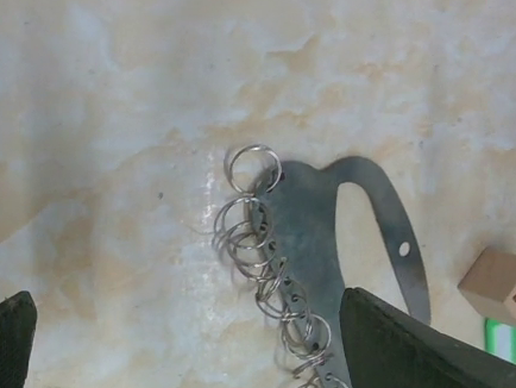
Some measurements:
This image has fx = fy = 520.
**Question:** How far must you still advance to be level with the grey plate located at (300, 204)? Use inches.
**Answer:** 3.5 inches.

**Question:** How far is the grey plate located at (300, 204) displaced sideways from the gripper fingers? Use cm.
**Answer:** 5.2 centimeters to the right.

